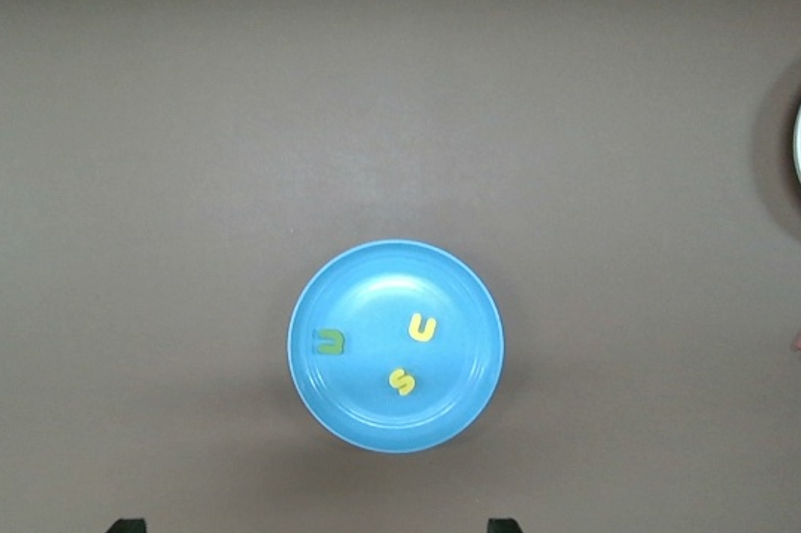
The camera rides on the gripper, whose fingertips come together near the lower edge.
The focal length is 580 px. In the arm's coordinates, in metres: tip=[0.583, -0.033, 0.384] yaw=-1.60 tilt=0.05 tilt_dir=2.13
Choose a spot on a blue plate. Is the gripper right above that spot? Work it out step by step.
Blue plate: at (455, 285)
Where the gripper would land: (362, 332)
Error right in the image ≈ 0.088 m
Error up in the image ≈ 0.044 m
Image right, in the arm's axes = (cos(yaw), sin(yaw)) = (cos(-1.60), sin(-1.60)) = (-0.029, -1.000)
Image up, in the arm's axes = (-sin(yaw), cos(yaw)) = (1.000, -0.029)
Move = error right × image right + error up × image up = 0.088 × (-0.029, -1.000) + 0.044 × (1.000, -0.029) = (0.041, -0.089) m
Target = tip + move = (0.583, -0.033) + (0.041, -0.089) = (0.624, -0.122) m
Length of the move = √(0.041² + (-0.089)²) = 0.098 m
Lined up (within 0.02 m)? 0.098 ≥ 0.02, so no
